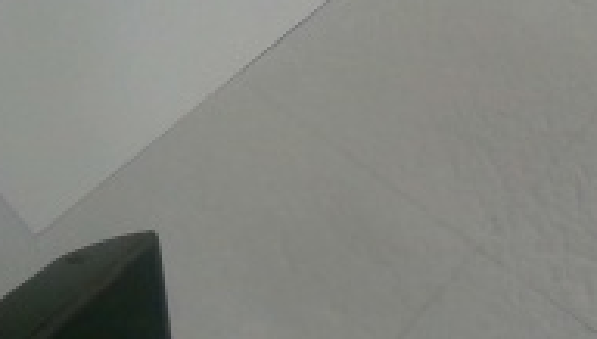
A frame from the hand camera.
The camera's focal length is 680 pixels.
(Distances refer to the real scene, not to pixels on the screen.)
Distance (the spot at pixel 88,35, the spot at pixel 492,107): 0.148 meters
the spot at pixel 240,66 depth value: 0.237 meters
the spot at pixel 287,287-to-spot at pixel 88,35 depth gap: 0.075 meters
the spot at pixel 595,13 camera distance: 0.211 meters
distance from camera to the spot at pixel 595,209: 0.175 meters
farther one between the spot at pixel 492,107 and the spot at pixel 520,247: The spot at pixel 492,107
3D dist the spot at pixel 287,287 to the spot at pixel 595,13: 0.132 meters
